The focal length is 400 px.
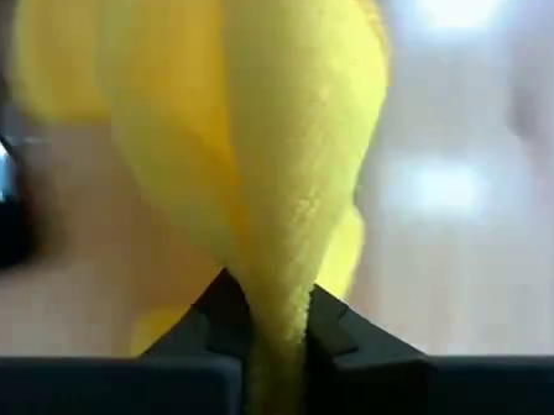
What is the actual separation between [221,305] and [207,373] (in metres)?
0.04

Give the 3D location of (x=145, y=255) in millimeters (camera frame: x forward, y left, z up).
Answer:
(183, 62, -22)

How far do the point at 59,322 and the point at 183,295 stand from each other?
0.187 feet

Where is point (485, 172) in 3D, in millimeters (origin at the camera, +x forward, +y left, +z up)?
(283, -136, 23)

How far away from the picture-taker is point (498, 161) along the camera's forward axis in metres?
0.29

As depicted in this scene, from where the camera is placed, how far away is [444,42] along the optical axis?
263 millimetres

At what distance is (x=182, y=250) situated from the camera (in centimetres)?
19.0

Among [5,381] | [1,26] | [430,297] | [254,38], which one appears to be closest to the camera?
[5,381]

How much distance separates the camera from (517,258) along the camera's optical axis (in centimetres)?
30.1

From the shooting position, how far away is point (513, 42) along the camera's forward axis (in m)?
0.29

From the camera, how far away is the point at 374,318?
0.25m

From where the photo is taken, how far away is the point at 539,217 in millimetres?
309

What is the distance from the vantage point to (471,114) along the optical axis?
276 mm

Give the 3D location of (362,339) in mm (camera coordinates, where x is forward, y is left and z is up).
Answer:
(66, -13, -21)

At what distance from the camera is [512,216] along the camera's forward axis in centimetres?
29.6

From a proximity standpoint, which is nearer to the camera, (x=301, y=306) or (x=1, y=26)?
(x=301, y=306)

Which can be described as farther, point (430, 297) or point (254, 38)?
point (430, 297)

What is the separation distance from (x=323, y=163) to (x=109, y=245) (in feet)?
0.41

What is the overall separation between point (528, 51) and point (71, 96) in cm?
29.8

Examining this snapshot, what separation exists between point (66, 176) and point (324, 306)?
13.9cm

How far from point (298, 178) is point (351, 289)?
16.6cm

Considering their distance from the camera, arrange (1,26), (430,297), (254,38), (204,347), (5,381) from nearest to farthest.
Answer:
1. (5,381)
2. (204,347)
3. (254,38)
4. (1,26)
5. (430,297)

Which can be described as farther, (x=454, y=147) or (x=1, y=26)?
(x=454, y=147)
